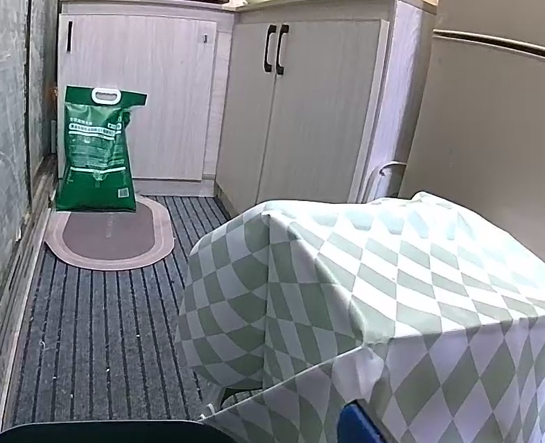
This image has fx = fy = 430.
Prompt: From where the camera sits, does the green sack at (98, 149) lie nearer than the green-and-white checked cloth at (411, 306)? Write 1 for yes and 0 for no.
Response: 0

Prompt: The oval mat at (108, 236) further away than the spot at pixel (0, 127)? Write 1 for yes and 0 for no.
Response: 1

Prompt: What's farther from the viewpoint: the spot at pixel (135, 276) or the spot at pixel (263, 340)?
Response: The spot at pixel (135, 276).

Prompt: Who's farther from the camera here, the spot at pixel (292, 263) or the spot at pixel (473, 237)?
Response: The spot at pixel (473, 237).

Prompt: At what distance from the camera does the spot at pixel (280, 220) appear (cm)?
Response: Roughly 31.7cm.

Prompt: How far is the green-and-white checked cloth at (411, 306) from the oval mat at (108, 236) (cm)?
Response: Roughly 107.6cm.

